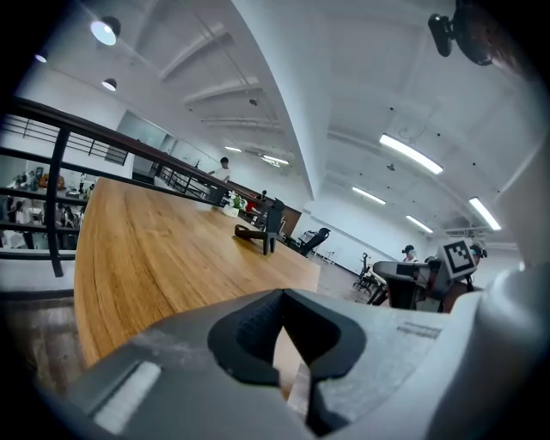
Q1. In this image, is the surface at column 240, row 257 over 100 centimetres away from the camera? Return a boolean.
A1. False

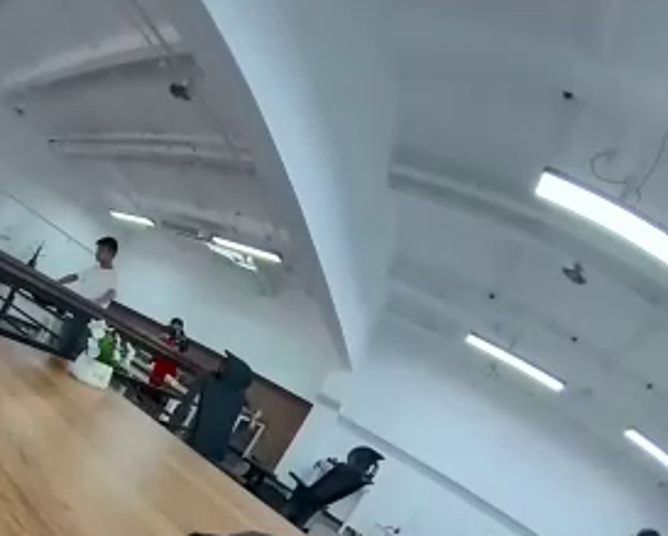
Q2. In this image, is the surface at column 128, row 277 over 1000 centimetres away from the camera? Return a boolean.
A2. False

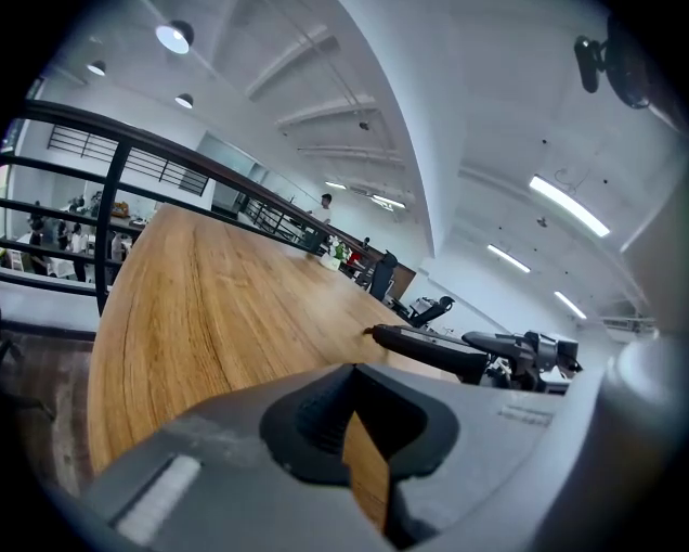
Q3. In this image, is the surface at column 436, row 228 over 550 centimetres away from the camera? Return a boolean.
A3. False

